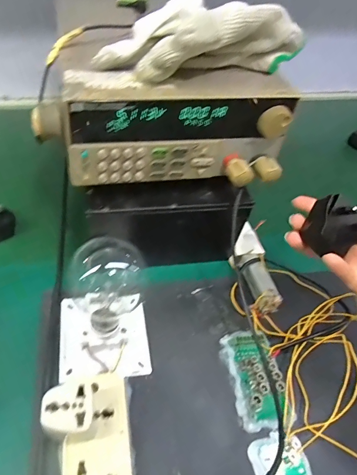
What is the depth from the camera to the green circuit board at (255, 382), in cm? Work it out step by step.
Edge pixels: (241, 330), (270, 430)
True span across the line of sight ≈ 10.2 cm
Span in the image = √((270 − 241)² + (430 − 330)²) = 104 px
Focal length ≈ 340 px
Depth = focal length × true span / span in the image = 340 × 10.2 / 104 = 33.3 cm
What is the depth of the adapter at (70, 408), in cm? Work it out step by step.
Edge pixels: (66, 380), (66, 436)
True span across the line of sight ≈ 4.4 cm
Span in the image = 436 − 380 = 56 px
Depth = focal length × true span / span in the image = 340 × 4.4 / 56 = 26.7 cm
